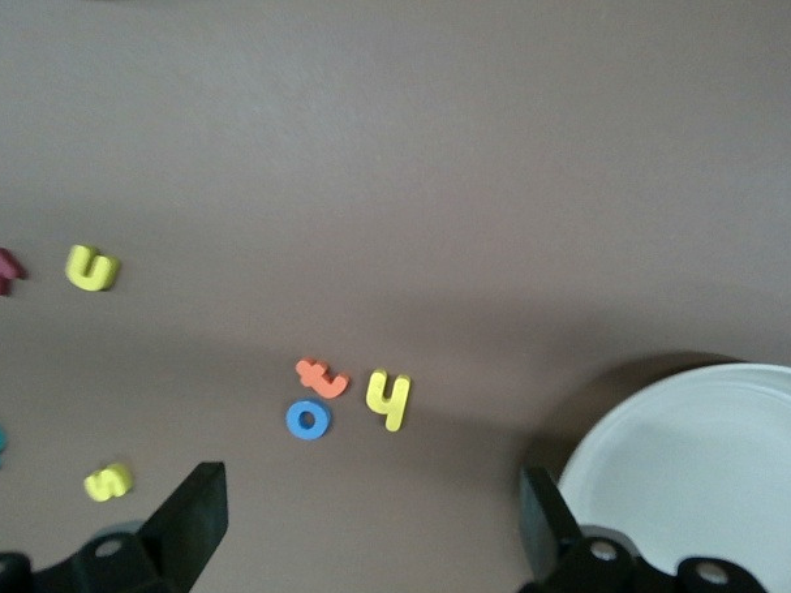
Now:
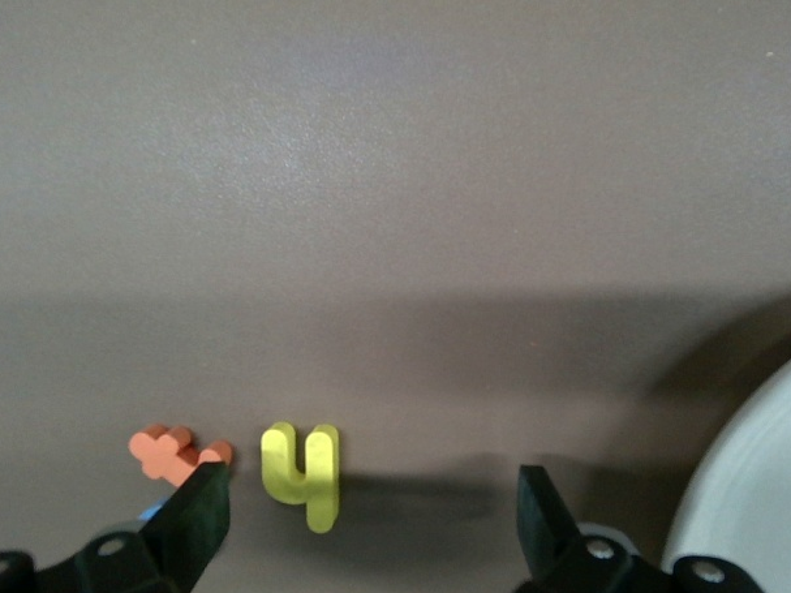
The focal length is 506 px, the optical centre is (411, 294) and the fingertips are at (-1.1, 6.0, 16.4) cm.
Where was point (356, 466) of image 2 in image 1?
[417, 400]
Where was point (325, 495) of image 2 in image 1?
[398, 412]
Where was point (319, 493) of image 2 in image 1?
[396, 410]
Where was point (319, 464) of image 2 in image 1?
[399, 395]
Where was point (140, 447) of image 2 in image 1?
[302, 369]
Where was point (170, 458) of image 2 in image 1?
[317, 377]
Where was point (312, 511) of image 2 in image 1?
[390, 419]
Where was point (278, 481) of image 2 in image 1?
[374, 400]
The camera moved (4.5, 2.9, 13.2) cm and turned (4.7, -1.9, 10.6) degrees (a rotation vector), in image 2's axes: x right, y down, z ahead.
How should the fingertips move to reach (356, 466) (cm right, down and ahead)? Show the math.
Same point in image 1: (417, 400)
Lens distortion: small
With the camera's turn undone = (417, 400) rotated by (-4.7, 1.9, -10.6) degrees = (458, 440)
Parallax in x = 458 − 356 = 102 px
Pixels from centre = 458 − 411 = 47 px
Depth = (focal length × move right − pixels from centre × move ahead) ÷ parallax = (506 × 4.5 − 47 × 13.2) ÷ 102 = (2277 − 620.4) ÷ 102 = 1656.6 ÷ 102 = 16.2 cm
Right of the camera = (x − centre x) × depth ÷ focal length = (356 − 411) × 16.2 ÷ 506 = -1.8 cm
Down from the camera = (y − centre y) × depth ÷ focal length = (466 − 294) × 16.2 ÷ 506 = 5.5 cm
Offset = (right, down, depth) − fingertips = (-1.8, 5.5, 16.2) − (-1.1, 6.0, 16.4) = (-0.7, -0.5, -0.2) cm
Between the fingers? yes
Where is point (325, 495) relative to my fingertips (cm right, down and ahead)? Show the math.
Same point in image 1: (398, 412)
Lens distortion: small
With the camera's turn undone = (398, 412) rotated by (-4.7, 1.9, -10.6) degrees = (441, 455)
Parallax in x = 441 − 325 = 116 px
Pixels from centre = 441 − 411 = 30 px
Depth = (focal length × move right − pixels from centre × move ahead) ÷ parallax = (506 × 4.5 − 30 × 13.2) ÷ 116 = (2277 − 396) ÷ 116 = 1881 ÷ 116 = 16.2 cm
Right of the camera = (x − centre x) × depth ÷ focal length = (325 − 411) × 16.2 ÷ 506 = -2.8 cm
Down from the camera = (y − centre y) × depth ÷ focal length = (495 − 294) × 16.2 ÷ 506 = 6.4 cm
Offset = (right, down, depth) − fingertips = (-2.8, 6.4, 16.2) − (-1.1, 6.0, 16.4) = (-1.7, 0.4, -0.2) cm
Between the fingers? yes
